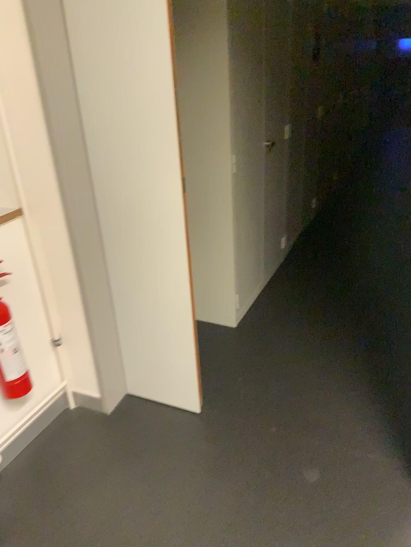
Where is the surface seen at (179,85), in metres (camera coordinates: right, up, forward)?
(-0.12, 0.88, 2.20)

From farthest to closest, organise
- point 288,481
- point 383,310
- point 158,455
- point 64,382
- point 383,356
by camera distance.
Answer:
1. point 383,310
2. point 383,356
3. point 64,382
4. point 158,455
5. point 288,481

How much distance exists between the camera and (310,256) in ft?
11.6

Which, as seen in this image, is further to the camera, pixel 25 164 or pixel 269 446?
pixel 269 446

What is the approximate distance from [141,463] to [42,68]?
149cm

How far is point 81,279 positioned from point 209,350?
36.5 inches

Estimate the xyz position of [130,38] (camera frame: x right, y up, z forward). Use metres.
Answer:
(-0.24, 0.73, 1.45)

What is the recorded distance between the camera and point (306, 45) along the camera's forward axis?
338 cm

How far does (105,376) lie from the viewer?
2033 millimetres

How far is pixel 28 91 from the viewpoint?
1549 millimetres

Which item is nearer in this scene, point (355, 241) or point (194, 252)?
point (194, 252)

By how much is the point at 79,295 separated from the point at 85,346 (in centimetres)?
26

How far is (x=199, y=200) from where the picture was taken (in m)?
2.43

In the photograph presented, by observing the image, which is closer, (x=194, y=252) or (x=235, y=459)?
(x=235, y=459)

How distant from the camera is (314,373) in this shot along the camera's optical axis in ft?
7.38

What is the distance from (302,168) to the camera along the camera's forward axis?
3762 millimetres

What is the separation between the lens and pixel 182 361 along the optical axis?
196cm

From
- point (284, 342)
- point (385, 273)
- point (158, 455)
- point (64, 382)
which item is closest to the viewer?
point (158, 455)

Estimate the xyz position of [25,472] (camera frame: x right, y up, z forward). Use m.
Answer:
(-0.71, -0.81, 1.80)

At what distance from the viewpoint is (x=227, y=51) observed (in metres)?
2.07

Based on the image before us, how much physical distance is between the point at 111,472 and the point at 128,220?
986mm

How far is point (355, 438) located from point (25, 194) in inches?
64.1

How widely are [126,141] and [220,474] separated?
129cm
